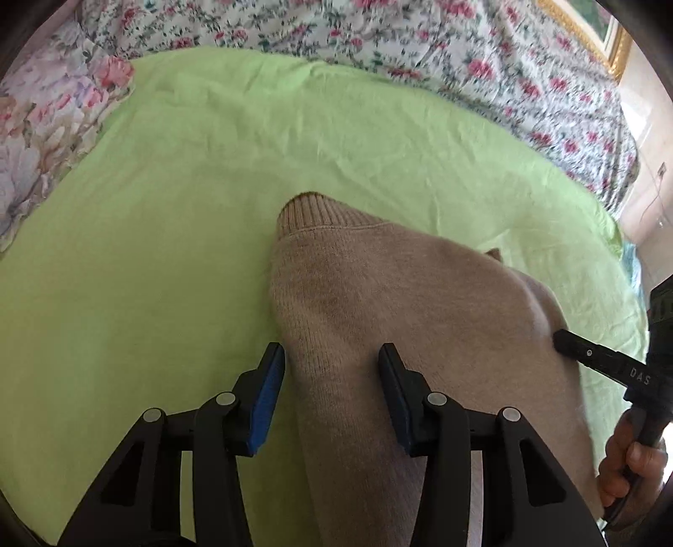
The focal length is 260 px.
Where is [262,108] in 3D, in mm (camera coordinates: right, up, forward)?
(-87, 210, 257)

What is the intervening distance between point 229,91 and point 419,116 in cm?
26.0

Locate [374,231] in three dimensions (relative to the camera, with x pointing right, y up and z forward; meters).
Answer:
(0.026, 0.031, 0.163)

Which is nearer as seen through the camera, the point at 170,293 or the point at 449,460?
the point at 449,460

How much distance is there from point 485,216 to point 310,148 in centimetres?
23.7

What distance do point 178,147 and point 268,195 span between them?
0.132 metres

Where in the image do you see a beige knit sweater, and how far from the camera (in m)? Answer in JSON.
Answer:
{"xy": [378, 303], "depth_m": 0.131}

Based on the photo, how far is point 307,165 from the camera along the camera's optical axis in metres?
0.248

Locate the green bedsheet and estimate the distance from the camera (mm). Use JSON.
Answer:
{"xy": [168, 210], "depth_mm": 186}

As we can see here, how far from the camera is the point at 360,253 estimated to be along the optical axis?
0.486 feet

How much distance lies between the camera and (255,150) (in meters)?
0.241

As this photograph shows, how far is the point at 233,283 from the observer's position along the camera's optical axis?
0.542ft

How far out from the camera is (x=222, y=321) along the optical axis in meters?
0.151

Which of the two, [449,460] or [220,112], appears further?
[220,112]

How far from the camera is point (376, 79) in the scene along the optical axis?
0.285m

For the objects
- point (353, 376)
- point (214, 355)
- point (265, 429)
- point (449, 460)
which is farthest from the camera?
point (214, 355)

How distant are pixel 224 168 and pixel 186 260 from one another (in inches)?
4.34

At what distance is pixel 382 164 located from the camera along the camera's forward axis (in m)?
0.273

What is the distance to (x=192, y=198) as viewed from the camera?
0.647 ft
